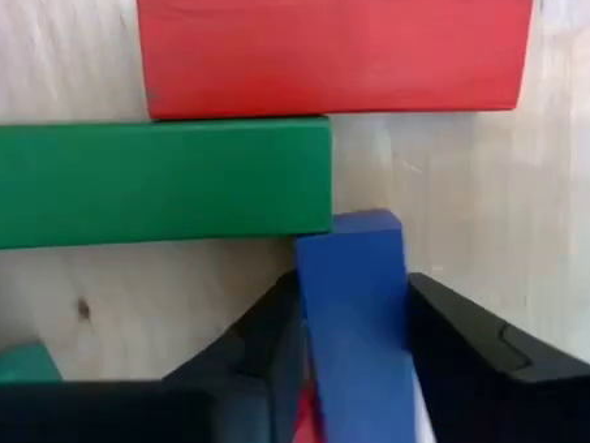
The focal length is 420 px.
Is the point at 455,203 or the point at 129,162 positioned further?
the point at 455,203

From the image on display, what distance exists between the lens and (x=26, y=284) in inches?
3.79

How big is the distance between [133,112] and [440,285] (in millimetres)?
76

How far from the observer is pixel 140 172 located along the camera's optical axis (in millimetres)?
80

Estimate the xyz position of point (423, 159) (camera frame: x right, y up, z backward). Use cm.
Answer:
(3.0, 1.4, -9.6)

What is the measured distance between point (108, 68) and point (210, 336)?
64mm

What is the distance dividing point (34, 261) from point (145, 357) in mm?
34

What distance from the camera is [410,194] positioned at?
0.323 feet

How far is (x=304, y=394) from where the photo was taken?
0.320ft

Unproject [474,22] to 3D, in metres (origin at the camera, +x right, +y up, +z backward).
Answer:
(0.032, 0.036, -0.074)

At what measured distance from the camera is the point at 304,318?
90mm

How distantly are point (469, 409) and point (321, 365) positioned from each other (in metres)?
0.04

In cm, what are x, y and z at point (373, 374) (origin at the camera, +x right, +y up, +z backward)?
(1.7, -3.4, -9.3)

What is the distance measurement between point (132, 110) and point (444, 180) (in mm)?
71

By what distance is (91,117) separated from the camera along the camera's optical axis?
87 millimetres

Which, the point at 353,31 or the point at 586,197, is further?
the point at 586,197

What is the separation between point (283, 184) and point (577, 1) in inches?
3.02

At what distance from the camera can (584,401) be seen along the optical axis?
40 millimetres

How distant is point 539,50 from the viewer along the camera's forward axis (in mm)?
92

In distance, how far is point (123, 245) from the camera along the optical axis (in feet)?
0.31
